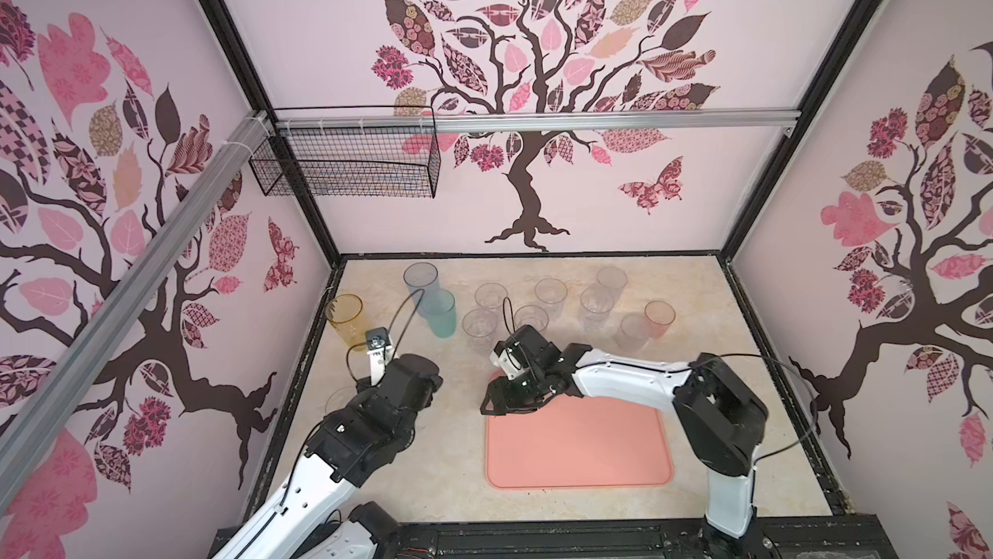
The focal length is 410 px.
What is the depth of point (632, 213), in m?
1.18
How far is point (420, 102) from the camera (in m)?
0.92
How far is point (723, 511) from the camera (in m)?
0.62
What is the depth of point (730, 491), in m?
0.57
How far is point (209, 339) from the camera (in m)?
0.75
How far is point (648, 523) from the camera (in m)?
0.79
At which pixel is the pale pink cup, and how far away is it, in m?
(635, 327), 0.988 m
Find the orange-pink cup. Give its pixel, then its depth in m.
(660, 315), 1.006 m
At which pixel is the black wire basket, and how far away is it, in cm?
(404, 162), 81.5 cm
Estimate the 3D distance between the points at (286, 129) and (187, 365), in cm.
53.0
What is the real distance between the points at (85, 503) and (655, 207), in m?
1.26
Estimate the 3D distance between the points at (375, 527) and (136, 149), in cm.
67.6
